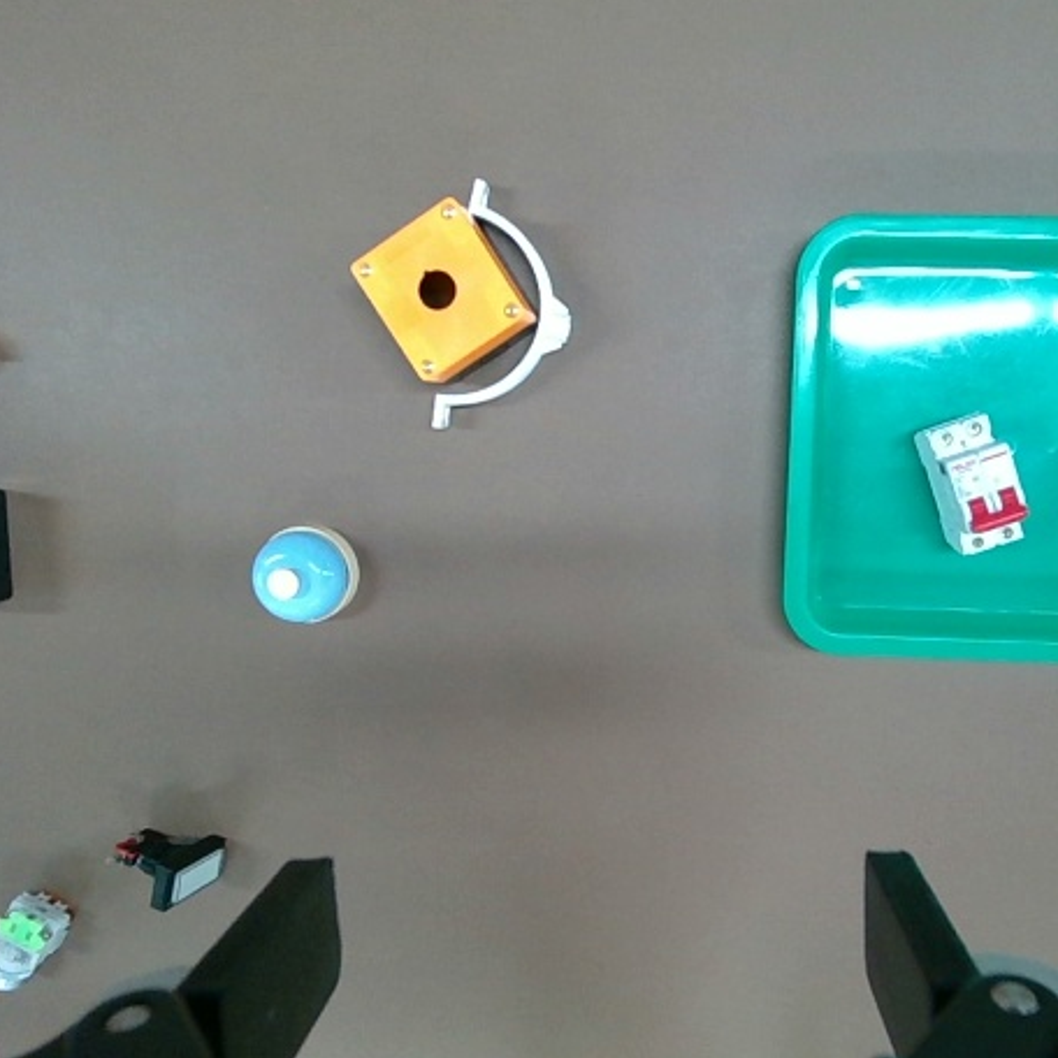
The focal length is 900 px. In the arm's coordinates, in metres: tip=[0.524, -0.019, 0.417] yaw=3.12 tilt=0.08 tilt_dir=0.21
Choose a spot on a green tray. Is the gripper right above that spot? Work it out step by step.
Green tray: at (841, 588)
Spot straight below the gripper: (684, 549)
Error right in the image ≈ 0.101 m
Error up in the image ≈ -0.026 m
Image right, in the arm's axes = (cos(yaw), sin(yaw)) = (cos(3.12), sin(3.12)) = (-1.000, 0.022)
Image up, in the arm's axes = (-sin(yaw), cos(yaw)) = (-0.022, -1.000)
Move = error right × image right + error up × image up = 0.101 × (-1.000, 0.022) + (-0.026) × (-0.022, -1.000) = (-0.100, 0.028) m
New position = tip + move = (0.524, -0.019) + (-0.100, 0.028) = (0.424, 0.009) m
Distance to move = √((-0.100)² + 0.028²) = 0.104 m
Lined up (within 0.02 m)? 0.104 ≥ 0.02, so no
